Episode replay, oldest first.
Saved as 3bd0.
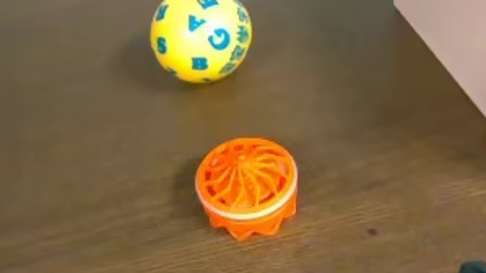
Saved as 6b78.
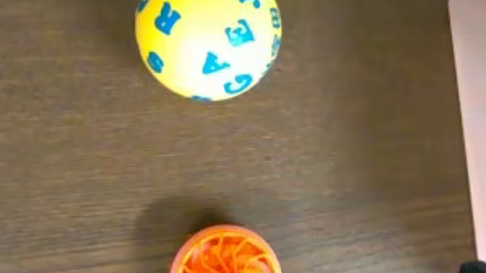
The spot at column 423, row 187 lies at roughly 0.29 m from the camera.
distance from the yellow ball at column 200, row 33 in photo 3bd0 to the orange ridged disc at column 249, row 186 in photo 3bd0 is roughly 0.10 m
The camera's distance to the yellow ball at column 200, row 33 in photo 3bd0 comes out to 0.31 m.
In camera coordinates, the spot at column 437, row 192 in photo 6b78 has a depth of 0.30 m.
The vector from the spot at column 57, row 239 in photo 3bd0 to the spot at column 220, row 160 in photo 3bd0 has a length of 0.10 m.
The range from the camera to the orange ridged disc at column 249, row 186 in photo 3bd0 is 0.26 m.
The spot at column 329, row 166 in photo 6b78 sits 0.29 m from the camera.
